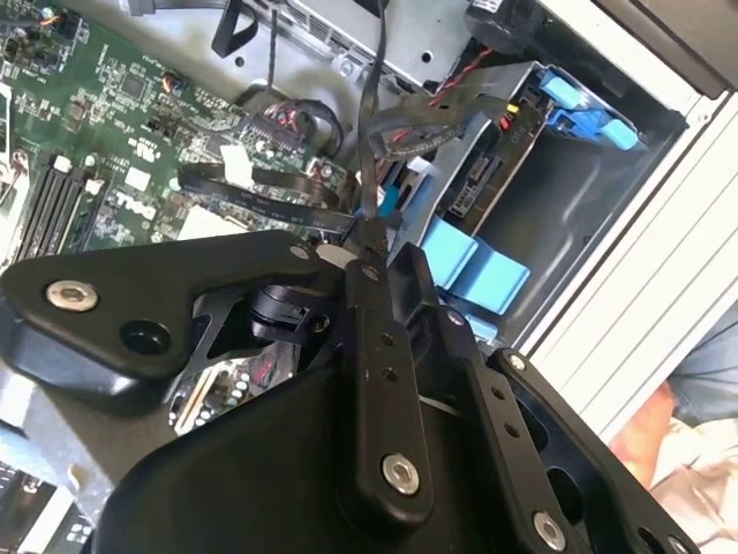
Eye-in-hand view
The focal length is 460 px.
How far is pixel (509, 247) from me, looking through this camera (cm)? About 26 centimeters.
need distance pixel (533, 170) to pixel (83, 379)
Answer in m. About 0.26 meters.
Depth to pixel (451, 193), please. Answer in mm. About 203 millimeters.
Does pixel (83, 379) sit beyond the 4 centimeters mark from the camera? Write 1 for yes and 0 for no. 1
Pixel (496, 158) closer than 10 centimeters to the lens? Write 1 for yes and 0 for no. 0
